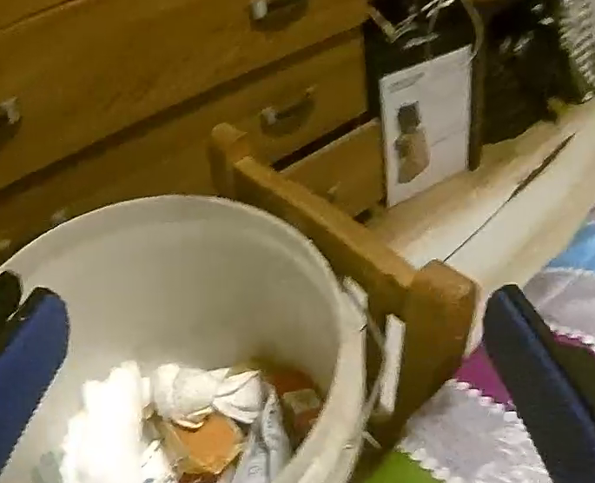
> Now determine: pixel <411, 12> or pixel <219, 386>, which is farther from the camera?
Pixel <411, 12> sits farther back.
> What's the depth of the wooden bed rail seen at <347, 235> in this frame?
33.3 centimeters.
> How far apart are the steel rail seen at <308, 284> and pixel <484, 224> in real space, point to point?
I don't see a steel rail.
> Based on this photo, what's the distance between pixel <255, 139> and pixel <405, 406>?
Somewhere around 56.9 centimeters.
